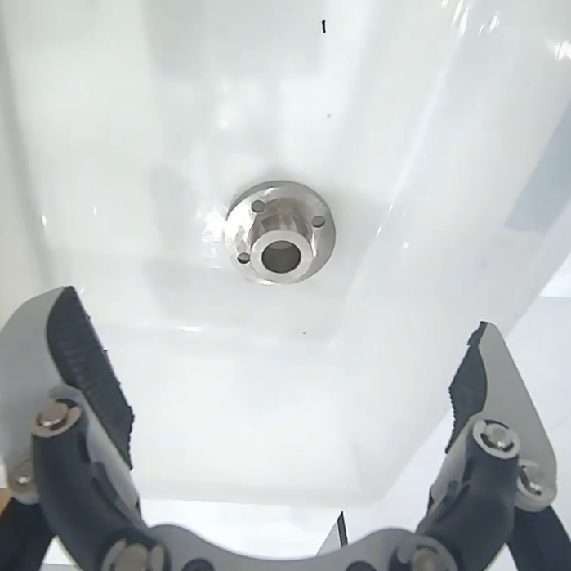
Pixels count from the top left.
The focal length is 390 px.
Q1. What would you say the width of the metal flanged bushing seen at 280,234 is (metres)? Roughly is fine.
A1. Best guess: 0.05 m.

